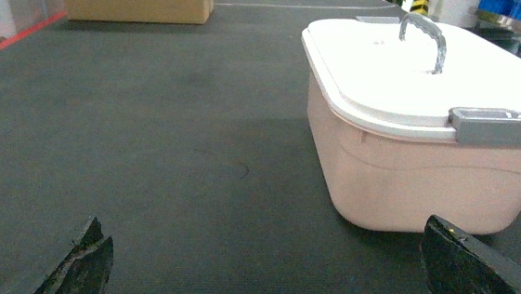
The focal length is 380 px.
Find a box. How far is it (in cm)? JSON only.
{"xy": [410, 167], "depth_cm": 32.6}
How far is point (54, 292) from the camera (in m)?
0.07
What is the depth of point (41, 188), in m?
0.46
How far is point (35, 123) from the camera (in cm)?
61.1
